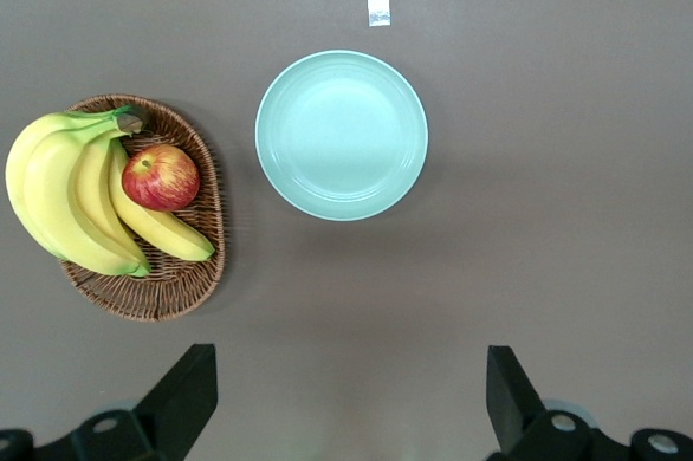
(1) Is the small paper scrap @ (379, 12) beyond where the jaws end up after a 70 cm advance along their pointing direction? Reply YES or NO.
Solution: NO
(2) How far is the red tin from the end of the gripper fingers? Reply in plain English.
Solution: I can't see the red tin here.
